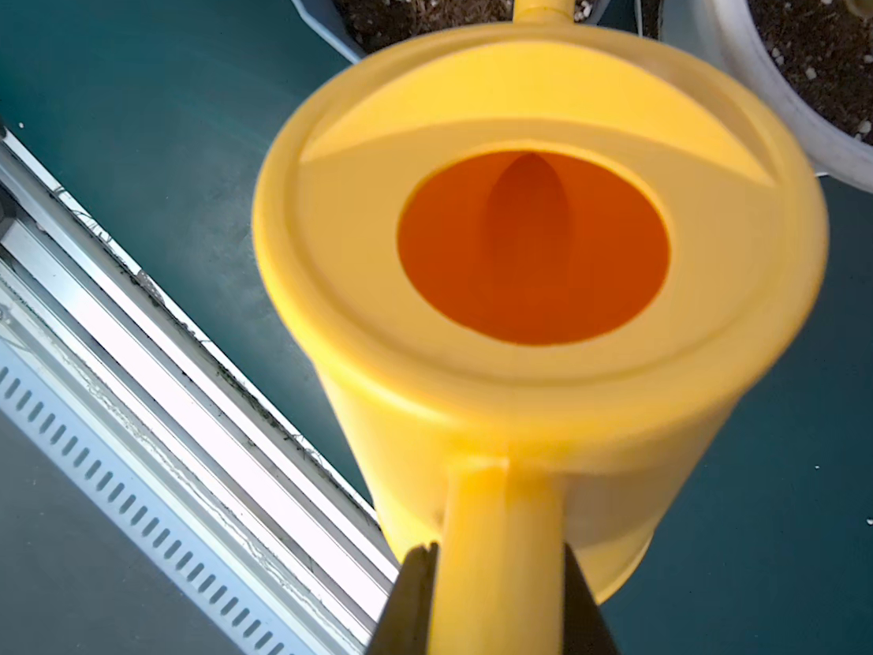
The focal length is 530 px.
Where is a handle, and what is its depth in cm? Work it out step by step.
Position in the image: (496, 604)
Edges: (430, 621), (561, 625)
Apparent size = √((561 − 430)² + (625 − 621)²) = 131 px
Physical size ≈ 1.4 cm
Depth = focal length × physical size / apparent size = 530 × 1.4 / 131 = 5.7 cm
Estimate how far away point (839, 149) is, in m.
0.167
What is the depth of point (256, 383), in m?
0.358
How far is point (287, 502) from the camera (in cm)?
36.6
